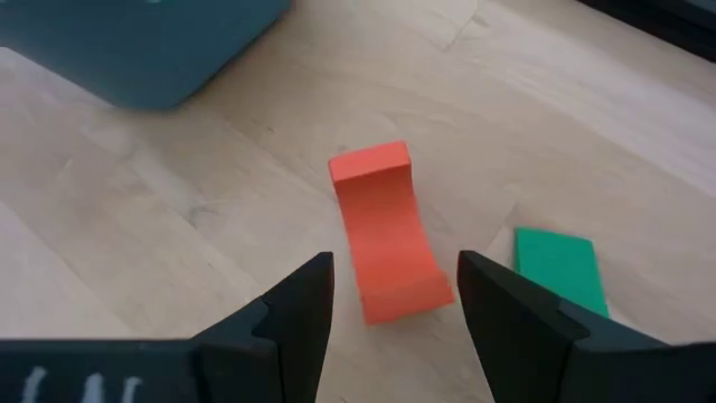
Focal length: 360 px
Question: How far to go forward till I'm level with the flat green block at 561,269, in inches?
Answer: Roughly 0.8 in.

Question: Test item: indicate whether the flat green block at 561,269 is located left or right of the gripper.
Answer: Right, that's it.

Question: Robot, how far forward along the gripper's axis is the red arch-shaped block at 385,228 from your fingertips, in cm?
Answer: 2.9 cm along the approach axis.

